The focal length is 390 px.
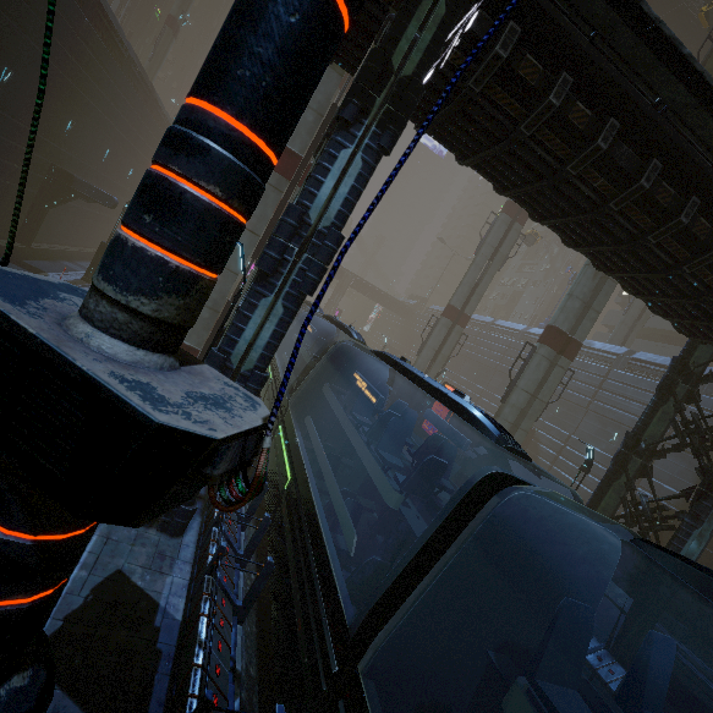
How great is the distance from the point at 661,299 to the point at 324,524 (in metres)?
10.9

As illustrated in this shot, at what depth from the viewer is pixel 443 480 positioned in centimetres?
778

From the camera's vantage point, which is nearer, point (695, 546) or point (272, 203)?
point (695, 546)

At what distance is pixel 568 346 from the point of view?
20.7 m

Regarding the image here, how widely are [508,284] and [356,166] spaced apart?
7193 centimetres

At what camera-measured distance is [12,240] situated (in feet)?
3.70

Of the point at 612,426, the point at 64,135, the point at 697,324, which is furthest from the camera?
the point at 612,426

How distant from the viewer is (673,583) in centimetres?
1192

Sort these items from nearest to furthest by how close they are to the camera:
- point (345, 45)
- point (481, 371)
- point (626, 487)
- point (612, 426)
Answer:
point (345, 45) → point (626, 487) → point (612, 426) → point (481, 371)

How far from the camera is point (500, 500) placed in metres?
4.30

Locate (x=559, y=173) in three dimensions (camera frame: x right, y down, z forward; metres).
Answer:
(4.23, -3.85, 8.22)

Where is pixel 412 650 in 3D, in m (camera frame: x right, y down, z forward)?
(0.61, 3.21, 4.41)

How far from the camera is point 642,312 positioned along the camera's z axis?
35.2 metres

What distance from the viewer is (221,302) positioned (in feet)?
52.7

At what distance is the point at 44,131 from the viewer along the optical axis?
1952 centimetres

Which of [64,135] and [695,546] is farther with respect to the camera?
[64,135]

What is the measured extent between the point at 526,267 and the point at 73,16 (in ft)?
229

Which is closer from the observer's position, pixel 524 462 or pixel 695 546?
pixel 695 546

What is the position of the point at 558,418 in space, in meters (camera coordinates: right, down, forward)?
(16.76, 5.15, 33.39)

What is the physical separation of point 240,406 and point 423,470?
17.8 ft

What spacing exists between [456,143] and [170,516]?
10038mm

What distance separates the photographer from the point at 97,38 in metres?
19.3

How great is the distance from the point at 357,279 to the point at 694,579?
61.2 m
